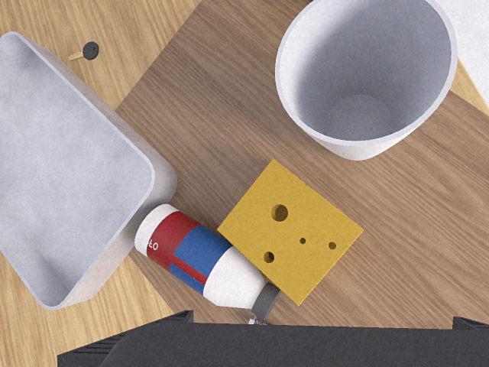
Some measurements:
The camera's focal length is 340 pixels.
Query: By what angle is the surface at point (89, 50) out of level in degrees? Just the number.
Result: 1
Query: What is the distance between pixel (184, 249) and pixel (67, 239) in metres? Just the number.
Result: 0.19
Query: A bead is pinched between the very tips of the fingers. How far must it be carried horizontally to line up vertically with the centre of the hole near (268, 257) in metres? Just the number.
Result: 0.05
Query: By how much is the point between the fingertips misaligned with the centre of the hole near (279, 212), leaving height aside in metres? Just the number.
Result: 0.06
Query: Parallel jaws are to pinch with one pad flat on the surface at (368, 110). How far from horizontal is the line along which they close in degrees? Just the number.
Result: 90
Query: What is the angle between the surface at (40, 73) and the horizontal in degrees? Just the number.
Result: 0
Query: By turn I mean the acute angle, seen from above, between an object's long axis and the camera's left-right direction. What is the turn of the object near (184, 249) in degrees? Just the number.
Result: 29
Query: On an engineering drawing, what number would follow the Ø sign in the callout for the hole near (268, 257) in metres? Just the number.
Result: 0.01
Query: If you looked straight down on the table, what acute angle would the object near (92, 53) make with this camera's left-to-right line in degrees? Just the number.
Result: 2
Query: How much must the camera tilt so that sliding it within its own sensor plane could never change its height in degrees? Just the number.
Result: 19
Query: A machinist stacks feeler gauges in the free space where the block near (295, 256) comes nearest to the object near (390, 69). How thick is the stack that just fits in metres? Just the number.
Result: 0.03
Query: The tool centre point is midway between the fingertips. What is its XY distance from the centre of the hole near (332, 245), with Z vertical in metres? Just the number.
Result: 0.02
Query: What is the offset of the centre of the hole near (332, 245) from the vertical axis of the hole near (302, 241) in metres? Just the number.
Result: 0.02
